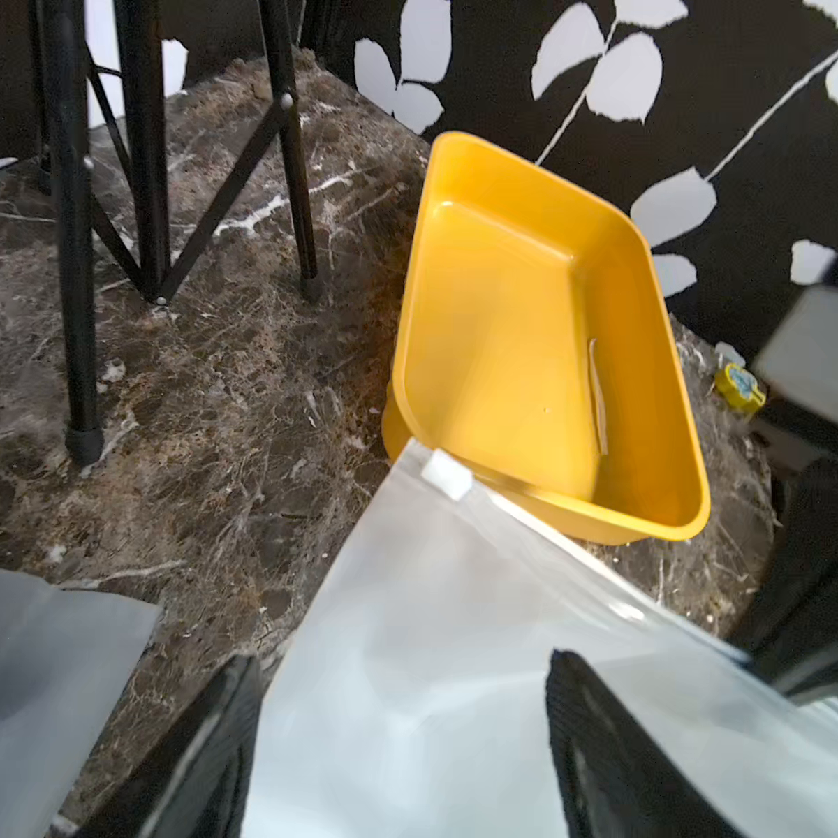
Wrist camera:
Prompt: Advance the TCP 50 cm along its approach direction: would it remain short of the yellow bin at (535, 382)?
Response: No.

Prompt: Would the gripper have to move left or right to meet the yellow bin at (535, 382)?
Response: Right.

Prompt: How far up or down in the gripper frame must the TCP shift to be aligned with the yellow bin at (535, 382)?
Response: Down by 9.2 cm.

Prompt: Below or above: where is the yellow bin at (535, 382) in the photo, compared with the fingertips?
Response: Above.

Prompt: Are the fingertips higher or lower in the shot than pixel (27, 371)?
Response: Lower.

